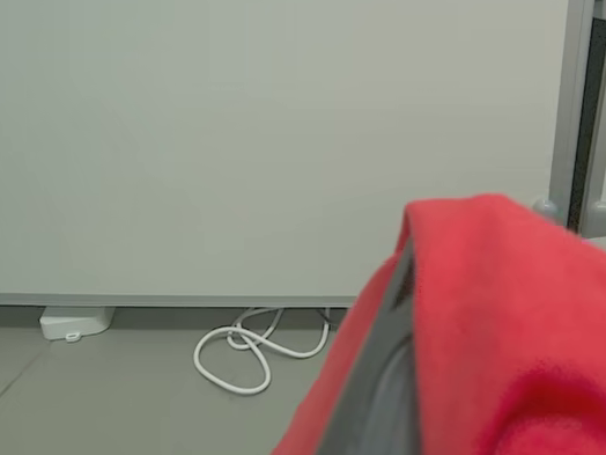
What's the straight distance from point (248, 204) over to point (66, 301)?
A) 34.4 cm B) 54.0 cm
A) 34.4 cm
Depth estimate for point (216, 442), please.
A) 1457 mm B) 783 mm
B) 783 mm
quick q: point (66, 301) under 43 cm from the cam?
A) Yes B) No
B) No
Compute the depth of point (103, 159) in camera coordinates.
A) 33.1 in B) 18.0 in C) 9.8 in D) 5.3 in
A) 33.1 in
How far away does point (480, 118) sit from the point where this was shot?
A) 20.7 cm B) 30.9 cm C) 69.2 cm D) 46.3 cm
C) 69.2 cm
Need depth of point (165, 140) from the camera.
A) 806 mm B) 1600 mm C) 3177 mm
A) 806 mm
